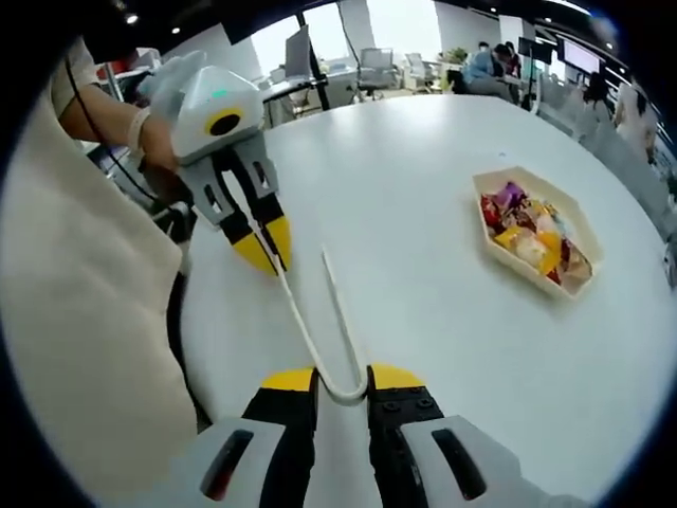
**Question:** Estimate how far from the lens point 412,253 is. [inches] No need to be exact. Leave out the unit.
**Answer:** 9

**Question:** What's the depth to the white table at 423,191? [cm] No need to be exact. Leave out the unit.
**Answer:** 28

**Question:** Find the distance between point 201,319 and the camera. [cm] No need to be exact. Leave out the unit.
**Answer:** 22

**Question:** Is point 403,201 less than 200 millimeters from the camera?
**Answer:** No

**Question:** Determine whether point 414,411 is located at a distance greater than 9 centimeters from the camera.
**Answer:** No

